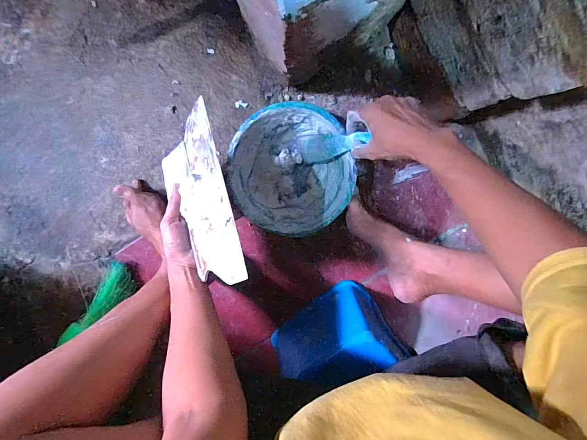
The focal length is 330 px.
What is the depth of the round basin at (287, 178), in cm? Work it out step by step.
Opposite edges: (292, 101), (291, 236)
True size ~ 22.1 cm
Size in the image = sqrt((292 - 291)**2 + (236 - 101)**2) = 135 px
Distance from the camera = focal length * true size / size in the image = 330 * 22.1 / 135 = 54.0 cm
